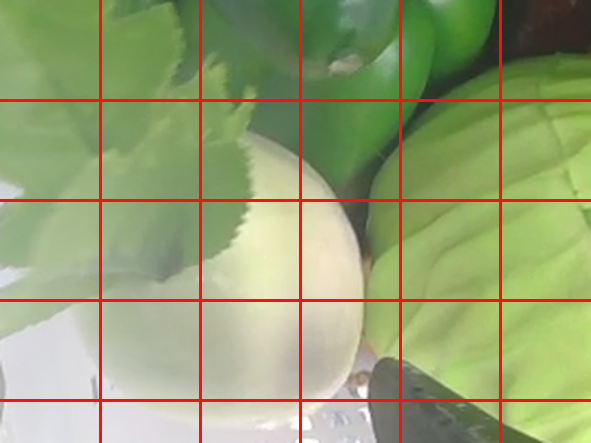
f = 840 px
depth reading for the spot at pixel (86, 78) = 9.7 centimetres.
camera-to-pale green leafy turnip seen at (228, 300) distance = 13.1 centimetres.
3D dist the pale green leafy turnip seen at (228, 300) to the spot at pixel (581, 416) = 6.5 centimetres.
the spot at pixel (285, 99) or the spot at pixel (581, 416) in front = The spot at pixel (581, 416).
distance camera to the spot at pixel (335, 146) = 17.3 centimetres.
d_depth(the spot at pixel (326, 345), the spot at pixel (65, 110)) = 4.8 centimetres.
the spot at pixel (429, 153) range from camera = 16.5 centimetres.
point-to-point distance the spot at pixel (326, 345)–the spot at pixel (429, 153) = 4.5 centimetres.
